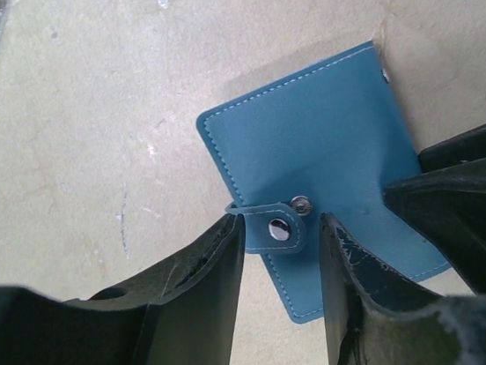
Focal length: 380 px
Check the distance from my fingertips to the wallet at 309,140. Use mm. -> 35
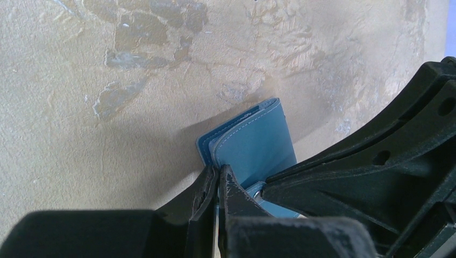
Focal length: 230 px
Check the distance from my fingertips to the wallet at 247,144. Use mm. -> 26
